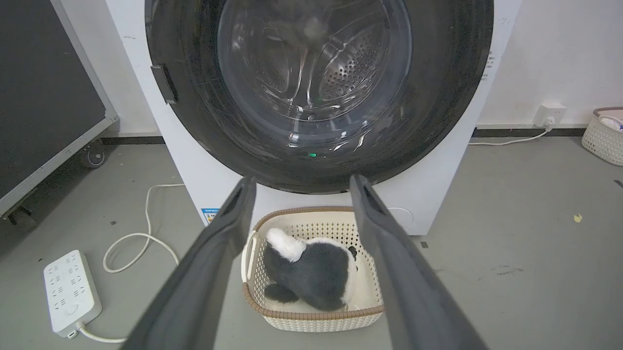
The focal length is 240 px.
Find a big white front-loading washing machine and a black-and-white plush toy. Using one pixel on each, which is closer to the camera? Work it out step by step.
Big white front-loading washing machine: at (319, 90), depth ≈ 44.7 cm
Black-and-white plush toy: at (310, 265), depth ≈ 49.7 cm
Compare the depths: 44.7 < 49.7
Closer to the camera: big white front-loading washing machine
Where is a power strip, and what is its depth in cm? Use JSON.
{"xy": [74, 304], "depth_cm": 53.7}
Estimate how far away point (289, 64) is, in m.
0.42
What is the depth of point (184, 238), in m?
0.71
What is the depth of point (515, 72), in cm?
87.4
